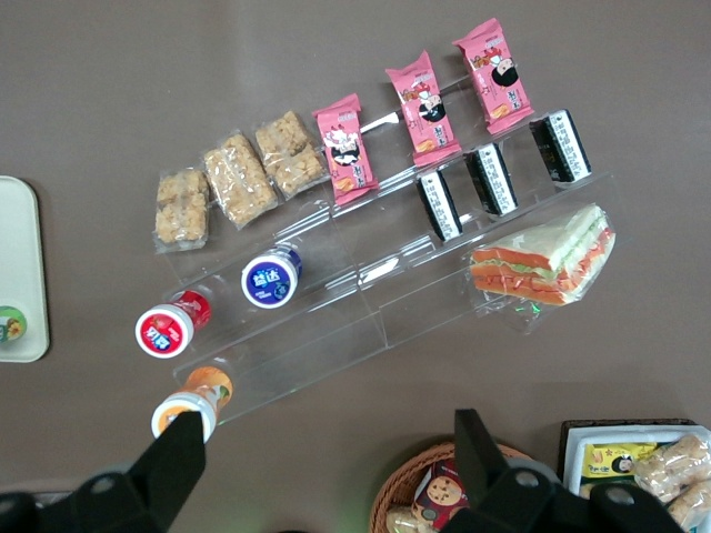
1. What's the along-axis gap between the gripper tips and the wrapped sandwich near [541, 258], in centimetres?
approximately 20.6 cm
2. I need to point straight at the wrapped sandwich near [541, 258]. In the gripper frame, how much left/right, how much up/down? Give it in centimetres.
15.9 cm right / 3.5 cm up
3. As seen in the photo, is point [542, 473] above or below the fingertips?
below
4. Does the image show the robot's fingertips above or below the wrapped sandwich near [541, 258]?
below
